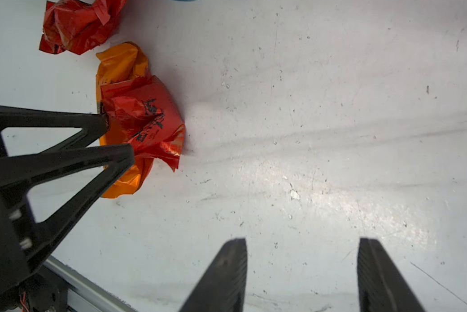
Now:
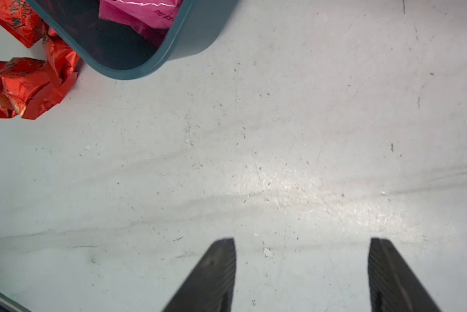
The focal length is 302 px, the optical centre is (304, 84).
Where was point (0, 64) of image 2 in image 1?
[49, 4]
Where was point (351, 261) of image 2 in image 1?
[377, 203]
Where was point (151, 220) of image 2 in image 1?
[180, 162]
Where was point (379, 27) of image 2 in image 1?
out of view
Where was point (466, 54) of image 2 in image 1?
out of view
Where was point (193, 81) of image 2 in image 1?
[235, 25]
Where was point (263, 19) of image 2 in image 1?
out of view
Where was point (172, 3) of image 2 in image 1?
out of view
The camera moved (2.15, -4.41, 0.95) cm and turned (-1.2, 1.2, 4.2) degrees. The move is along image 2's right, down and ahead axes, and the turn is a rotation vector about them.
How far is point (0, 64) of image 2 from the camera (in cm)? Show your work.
Same point in image 1: (49, 4)
Lens distortion: small, but non-square pixels can throw off triangulation
Depth by eye ~ 28.1 cm
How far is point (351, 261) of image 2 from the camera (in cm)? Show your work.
Same point in image 1: (377, 203)
Lens distortion: small, but non-square pixels can throw off triangulation
Depth by eye ~ 21.1 cm
